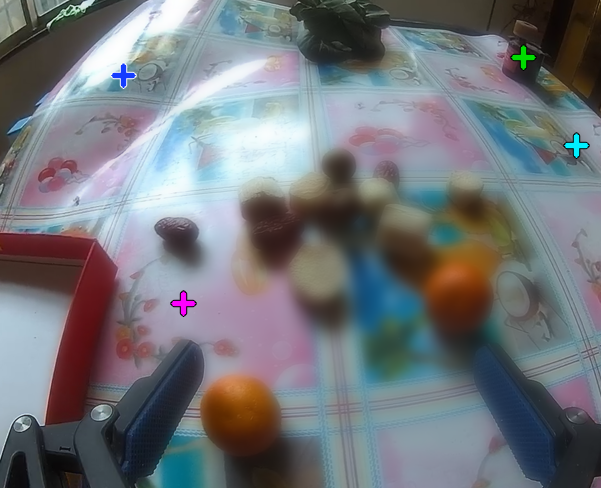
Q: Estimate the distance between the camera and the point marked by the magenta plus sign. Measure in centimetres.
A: 17.1 cm
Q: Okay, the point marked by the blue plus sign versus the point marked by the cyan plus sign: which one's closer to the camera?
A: the point marked by the cyan plus sign
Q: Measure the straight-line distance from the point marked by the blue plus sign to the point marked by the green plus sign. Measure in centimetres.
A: 51.5 cm
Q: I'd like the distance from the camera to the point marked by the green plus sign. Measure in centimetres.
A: 32.2 cm
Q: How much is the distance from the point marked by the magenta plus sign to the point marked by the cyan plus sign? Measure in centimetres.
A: 40.4 cm
